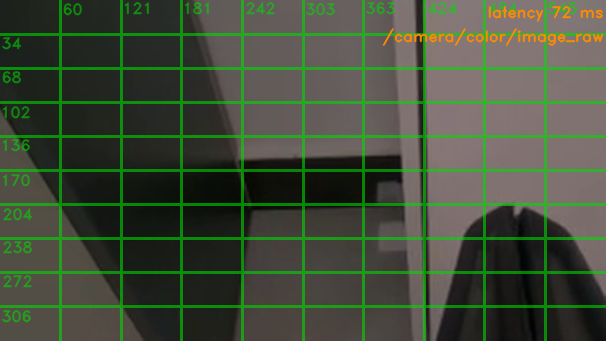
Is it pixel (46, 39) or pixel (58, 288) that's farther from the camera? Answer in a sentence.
Of the pair pixel (46, 39) and pixel (58, 288), the one farther out is pixel (58, 288).
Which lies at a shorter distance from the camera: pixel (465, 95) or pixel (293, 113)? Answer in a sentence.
Between pixel (465, 95) and pixel (293, 113), the lens is nearest to pixel (465, 95).
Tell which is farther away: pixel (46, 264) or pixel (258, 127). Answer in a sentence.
In terms of distance to the camera, between pixel (46, 264) and pixel (258, 127) the larger belongs to pixel (258, 127).
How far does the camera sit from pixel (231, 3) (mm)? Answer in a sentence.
Relative to the camera, pixel (231, 3) sits at a depth of 641 millimetres.
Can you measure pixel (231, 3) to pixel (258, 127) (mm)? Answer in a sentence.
distance from pixel (231, 3) to pixel (258, 127) is roughly 131 millimetres
